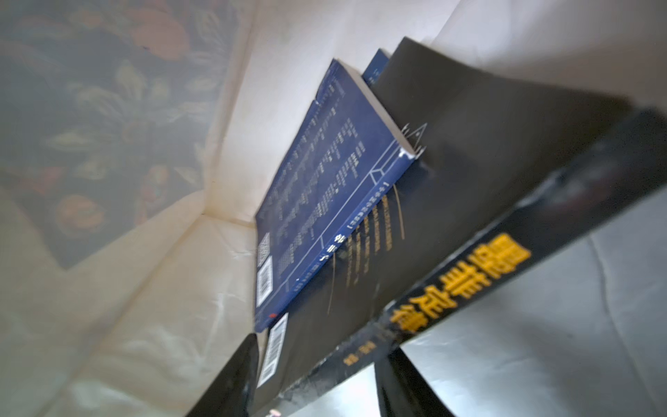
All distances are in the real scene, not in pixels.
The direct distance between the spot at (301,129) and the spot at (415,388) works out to 16 cm.
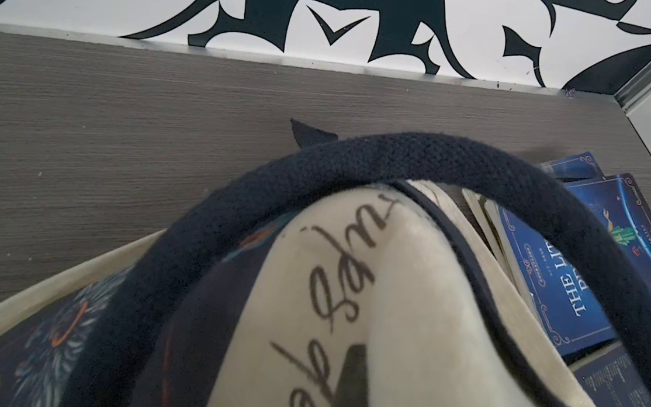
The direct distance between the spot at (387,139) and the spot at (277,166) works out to 3 cm.
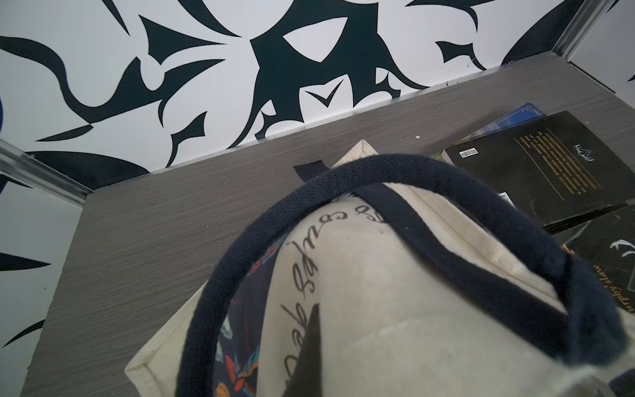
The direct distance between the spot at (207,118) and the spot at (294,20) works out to 25 cm.
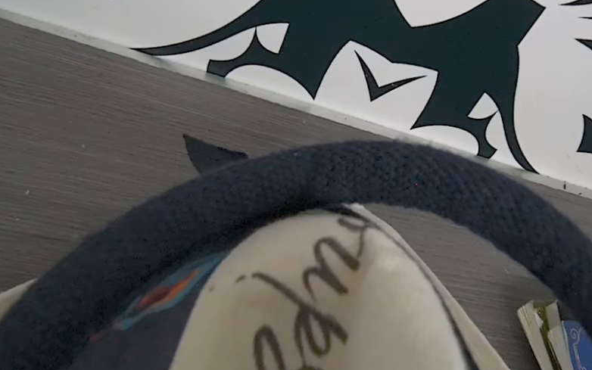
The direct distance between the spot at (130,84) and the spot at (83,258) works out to 42 cm.
